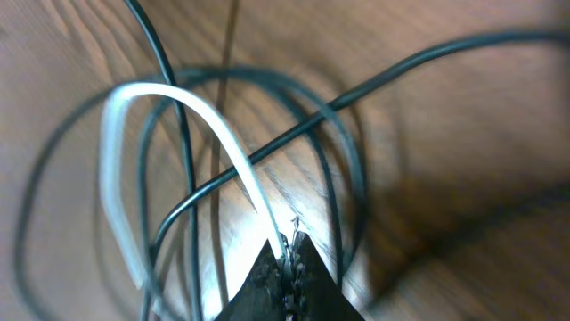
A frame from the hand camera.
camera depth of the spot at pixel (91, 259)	0.176 metres
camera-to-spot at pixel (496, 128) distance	0.105 metres
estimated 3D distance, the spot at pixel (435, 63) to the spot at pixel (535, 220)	0.067 metres
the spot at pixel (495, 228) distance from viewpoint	0.103 metres
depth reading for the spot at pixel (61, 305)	0.182 metres
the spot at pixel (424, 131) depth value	0.114 metres
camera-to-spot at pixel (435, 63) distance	0.114 metres
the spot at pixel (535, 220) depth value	0.099 metres
